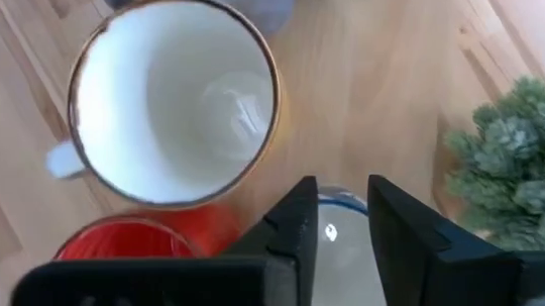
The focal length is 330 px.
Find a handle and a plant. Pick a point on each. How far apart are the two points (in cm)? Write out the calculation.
Handle: at (64, 164), depth: about 15.7 cm
Plant: at (542, 179), depth: about 18.5 cm
Difference in the image plane: about 25.2 cm
Depth difference = 18.5 - 15.7 = 2.8 cm
Distance = sqrt(difference in the image plane^2 + depth difference^2) = sqrt(25.2^2 + 2.8^2) = 25.4 cm
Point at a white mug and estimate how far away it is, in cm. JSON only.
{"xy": [162, 79], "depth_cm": 15.1}
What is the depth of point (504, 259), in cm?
4.2
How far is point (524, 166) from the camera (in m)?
0.193
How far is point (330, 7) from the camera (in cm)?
25.4
